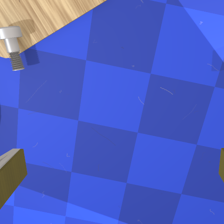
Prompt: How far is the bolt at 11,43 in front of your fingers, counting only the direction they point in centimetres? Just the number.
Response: 10.2

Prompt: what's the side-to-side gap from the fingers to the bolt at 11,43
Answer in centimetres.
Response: 9.2 left

